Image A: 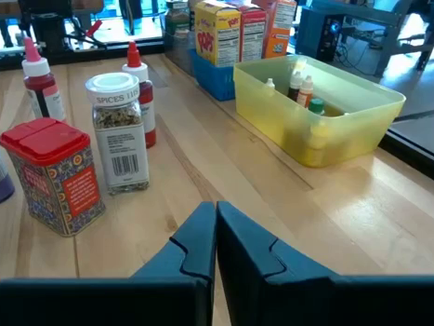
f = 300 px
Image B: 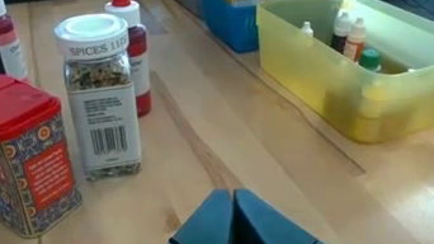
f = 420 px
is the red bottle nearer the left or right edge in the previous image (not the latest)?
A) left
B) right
A)
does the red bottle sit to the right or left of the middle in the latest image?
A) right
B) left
B)
